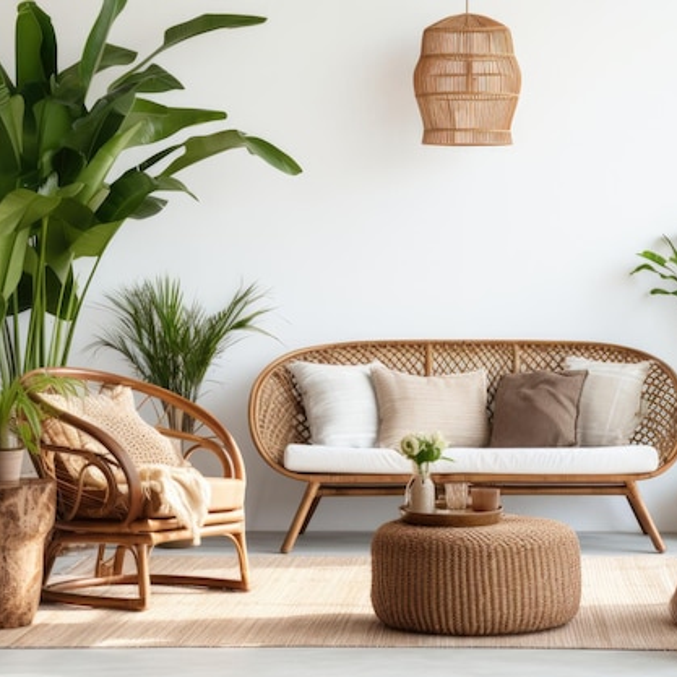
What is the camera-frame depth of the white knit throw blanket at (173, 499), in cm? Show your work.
Edge pixels: (138, 465), (204, 523)
True size parallel to the image plane ≈ 30.0 cm
Size in the image = √((204 − 138)² + (523 − 465)²) = 88 px
Focal length ≈ 1500 px
Depth = focal length × true size / size in the image = 1500 × 30.0 / 88 = 511.4 cm
